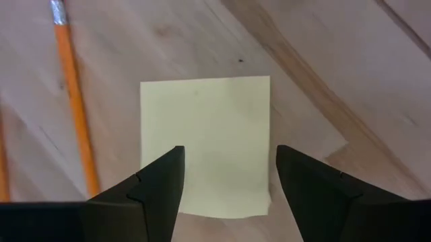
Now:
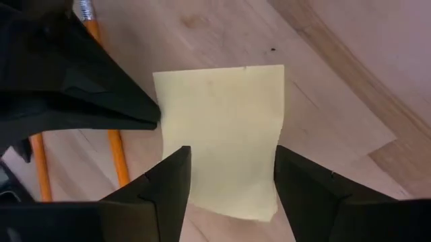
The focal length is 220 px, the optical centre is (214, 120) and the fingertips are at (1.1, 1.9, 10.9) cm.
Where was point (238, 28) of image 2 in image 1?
[208, 40]
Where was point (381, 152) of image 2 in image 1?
[336, 156]
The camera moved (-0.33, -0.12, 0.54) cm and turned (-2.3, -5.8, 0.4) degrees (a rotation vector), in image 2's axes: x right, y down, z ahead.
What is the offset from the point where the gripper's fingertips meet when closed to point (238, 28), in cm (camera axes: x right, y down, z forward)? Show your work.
Same point in image 1: (208, 40)
Lens distortion: small
Corrected for the turn = (208, 40) rotated by (2.3, 5.8, -0.4) degrees = (230, 30)
Shift in x = 230 - 238 = -8 px, too small to triangulate
Depth by eye ~ 10.8 cm
Right of the camera = (x - centre x) * depth / focal length = (238 - 214) * 10.8 / 220 = 1.2 cm
Down from the camera = (y - centre y) * depth / focal length = (28 - 120) * 10.8 / 220 = -4.5 cm
Offset = (right, down, depth) - fingertips = (1.2, -4.5, 10.8) - (1.1, 1.9, 10.9) = (0.1, -6.4, -0.1) cm
Between the fingers? no
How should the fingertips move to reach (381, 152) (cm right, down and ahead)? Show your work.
Same point in image 1: (336, 156)
Lens distortion: small
Corrected for the turn = (336, 156) rotated by (2.3, 5.8, -0.4) degrees = (366, 148)
Shift in x = 366 - 381 = -15 px
Pixels from centre = 366 - 214 = 152 px
Depth = (focal length * move right - pixels from centre * move ahead) / shift = (220 * (-0.33) - 152 * 0.54) / (-15) = (-72.6 - 82.08) / (-15) = -154.68 / (-15) = 10.3 cm
Right of the camera ~ 8.0 cm
Down from the camera ~ 1.6 cm
Offset = (right, down, depth) - fingertips = (8.0, 1.6, 10.3) - (1.1, 1.9, 10.9) = (6.9, -0.3, -0.6) cm
Between the fingers? no
